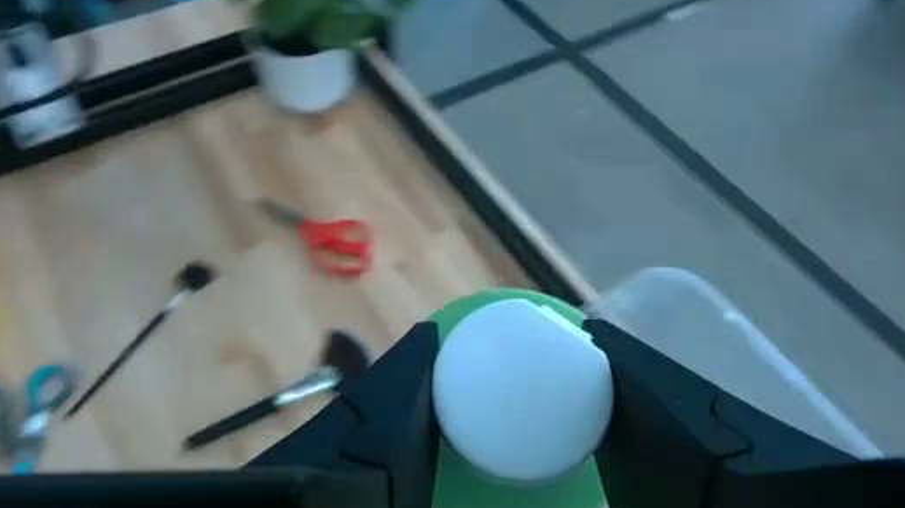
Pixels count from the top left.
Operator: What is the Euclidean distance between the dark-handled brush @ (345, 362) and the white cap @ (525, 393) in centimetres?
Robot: 39.5 cm.
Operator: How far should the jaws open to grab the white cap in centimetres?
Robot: 2.7 cm.
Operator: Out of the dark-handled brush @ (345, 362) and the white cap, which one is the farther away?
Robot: The dark-handled brush.
